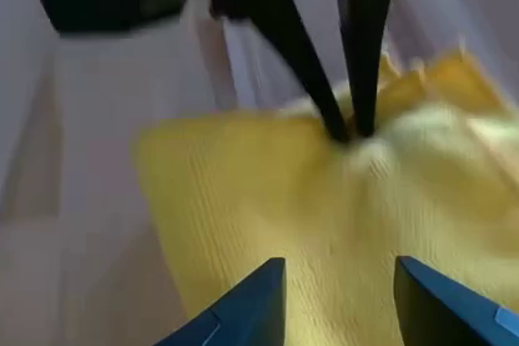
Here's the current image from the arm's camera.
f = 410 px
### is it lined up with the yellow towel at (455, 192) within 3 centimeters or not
no

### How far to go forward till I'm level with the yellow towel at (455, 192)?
66 millimeters

